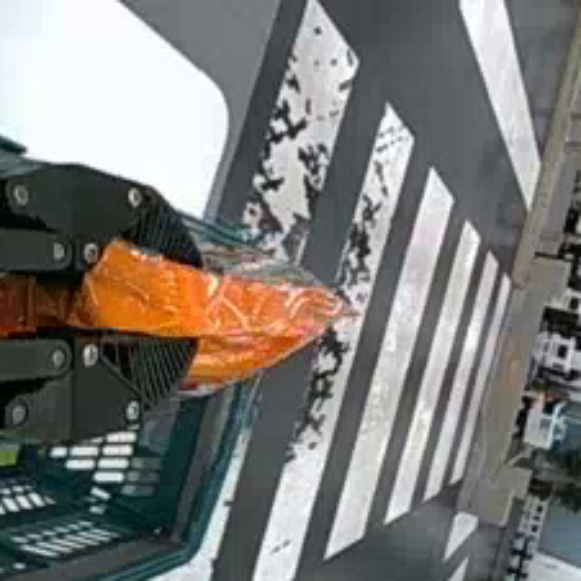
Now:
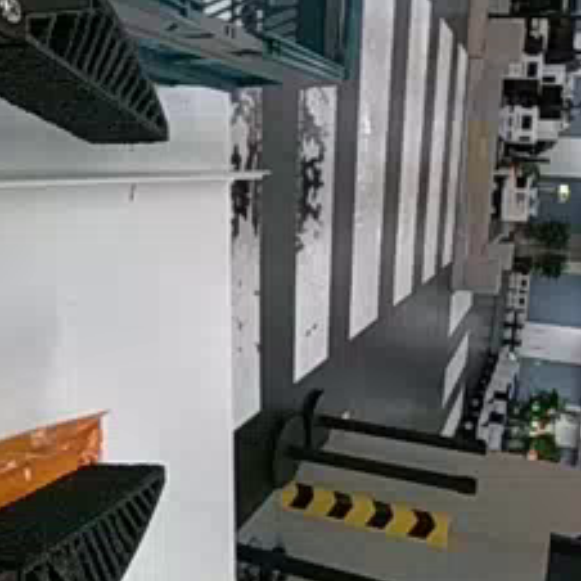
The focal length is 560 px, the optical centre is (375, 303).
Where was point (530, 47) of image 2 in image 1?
[575, 284]
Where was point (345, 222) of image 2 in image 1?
[349, 431]
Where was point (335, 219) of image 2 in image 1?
[338, 428]
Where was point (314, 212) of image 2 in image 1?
[316, 422]
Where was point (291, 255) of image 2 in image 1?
[279, 466]
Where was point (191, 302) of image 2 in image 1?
out of view
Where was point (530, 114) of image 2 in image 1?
[567, 344]
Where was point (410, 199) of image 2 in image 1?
[425, 414]
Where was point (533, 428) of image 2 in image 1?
out of view
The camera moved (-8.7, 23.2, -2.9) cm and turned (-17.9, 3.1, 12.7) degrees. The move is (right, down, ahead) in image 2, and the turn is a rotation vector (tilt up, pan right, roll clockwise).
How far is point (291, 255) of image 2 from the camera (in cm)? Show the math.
Match in image 1: (279, 466)
Lens distortion: small
With the camera's turn undone = (279, 466) rotated by (17.9, -3.1, -12.7) degrees = (271, 308)
Parallax in y = 308 - 255 = 53 px
Pixels from centre = 308 - 303 = 5 px
Depth = (focal length * move down - pixels from centre * move ahead) / parallax = (560 * 23.2 - 5 * (-2.9)) / 53 = (12992 - (-14.5)) / 53 = 13006.5 / 53 = 245.4 cm
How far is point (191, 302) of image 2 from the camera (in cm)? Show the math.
Match in image 1: out of view, so can't triangulate
Depth ~ 52.1 cm
